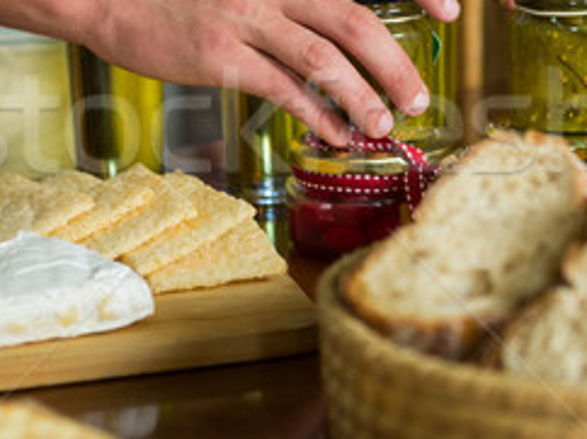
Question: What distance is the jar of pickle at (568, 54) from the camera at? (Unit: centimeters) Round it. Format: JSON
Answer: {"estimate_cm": 121}

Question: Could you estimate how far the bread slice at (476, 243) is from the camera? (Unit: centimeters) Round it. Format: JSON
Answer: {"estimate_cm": 93}

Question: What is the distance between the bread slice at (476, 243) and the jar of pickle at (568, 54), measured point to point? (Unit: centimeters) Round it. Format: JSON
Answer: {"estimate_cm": 31}

